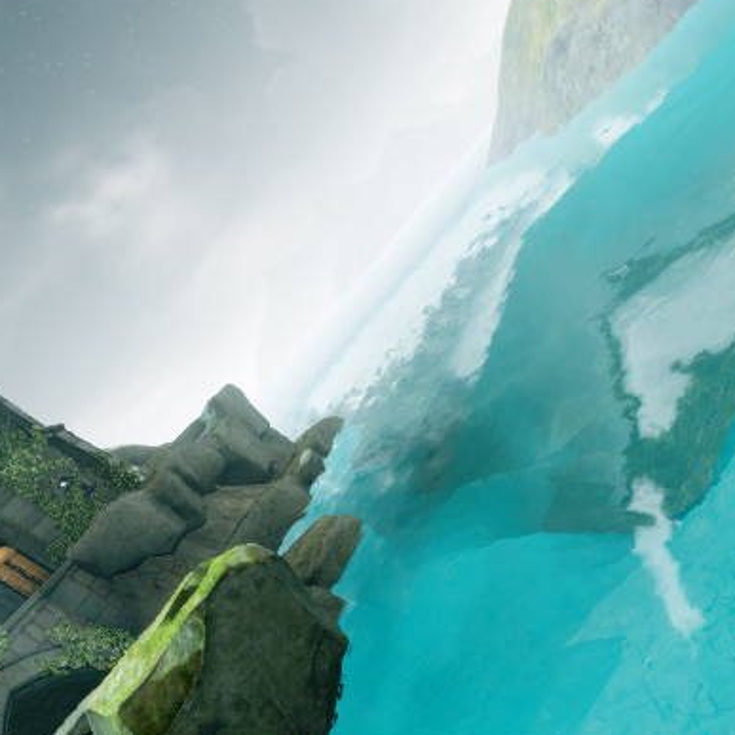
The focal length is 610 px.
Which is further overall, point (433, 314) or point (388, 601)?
point (433, 314)

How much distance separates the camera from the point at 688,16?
28253 millimetres

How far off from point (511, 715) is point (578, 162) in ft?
116

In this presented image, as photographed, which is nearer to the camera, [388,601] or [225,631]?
[225,631]

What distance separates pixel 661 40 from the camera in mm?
29167

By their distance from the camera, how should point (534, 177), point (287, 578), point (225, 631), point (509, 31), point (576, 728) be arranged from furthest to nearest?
1. point (509, 31)
2. point (534, 177)
3. point (287, 578)
4. point (225, 631)
5. point (576, 728)

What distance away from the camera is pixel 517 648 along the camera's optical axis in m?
8.56

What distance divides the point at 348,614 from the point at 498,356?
92.8 feet

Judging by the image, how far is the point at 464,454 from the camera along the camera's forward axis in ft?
100.0

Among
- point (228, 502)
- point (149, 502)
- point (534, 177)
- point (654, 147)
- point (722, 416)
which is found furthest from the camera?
point (534, 177)

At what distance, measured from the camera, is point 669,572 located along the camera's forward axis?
7.19m

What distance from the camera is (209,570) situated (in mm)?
10370

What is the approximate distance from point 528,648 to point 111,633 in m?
15.1

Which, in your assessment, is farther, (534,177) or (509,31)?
(509,31)

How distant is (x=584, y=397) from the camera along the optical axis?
25249 mm

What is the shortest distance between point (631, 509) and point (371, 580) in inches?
312

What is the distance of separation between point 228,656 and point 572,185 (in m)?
35.6

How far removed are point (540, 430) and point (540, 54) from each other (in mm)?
38324

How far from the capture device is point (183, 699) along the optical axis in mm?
7965

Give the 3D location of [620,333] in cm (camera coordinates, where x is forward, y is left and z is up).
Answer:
(2798, -1224, 162)

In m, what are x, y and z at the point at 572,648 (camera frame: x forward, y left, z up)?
(7.49, -2.70, -3.68)

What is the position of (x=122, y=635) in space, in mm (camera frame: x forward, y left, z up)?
(19162, 7266, -8174)

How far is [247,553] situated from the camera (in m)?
9.26
